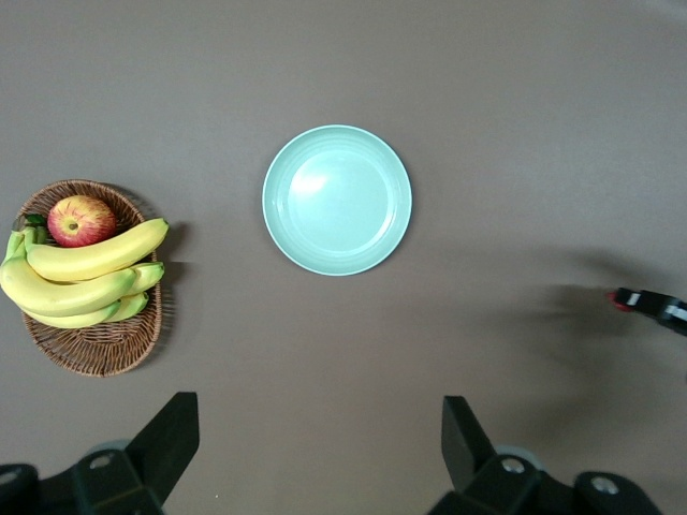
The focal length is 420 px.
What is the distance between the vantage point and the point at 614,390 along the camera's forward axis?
598 millimetres

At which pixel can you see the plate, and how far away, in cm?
[337,200], 56.8 cm

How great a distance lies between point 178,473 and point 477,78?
0.56 meters

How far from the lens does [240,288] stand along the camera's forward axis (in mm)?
597

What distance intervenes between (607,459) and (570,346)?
0.19 meters

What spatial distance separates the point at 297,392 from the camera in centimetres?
61.7

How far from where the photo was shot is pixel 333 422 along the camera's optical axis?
24.50 inches

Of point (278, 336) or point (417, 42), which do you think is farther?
point (278, 336)

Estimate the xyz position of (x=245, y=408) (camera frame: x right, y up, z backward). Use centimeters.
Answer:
(-15.3, -22.0, -62.5)

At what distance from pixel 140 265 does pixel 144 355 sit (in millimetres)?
137

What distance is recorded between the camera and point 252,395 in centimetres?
62.1

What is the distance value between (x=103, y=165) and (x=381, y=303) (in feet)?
1.43

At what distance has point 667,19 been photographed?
524 millimetres

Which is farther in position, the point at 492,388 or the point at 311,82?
the point at 492,388

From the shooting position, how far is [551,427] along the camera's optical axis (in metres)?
0.61

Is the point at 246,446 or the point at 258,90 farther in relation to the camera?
the point at 246,446

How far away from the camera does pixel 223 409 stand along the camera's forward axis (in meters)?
0.63

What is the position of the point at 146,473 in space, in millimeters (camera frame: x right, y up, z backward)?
(-55, -58, -112)
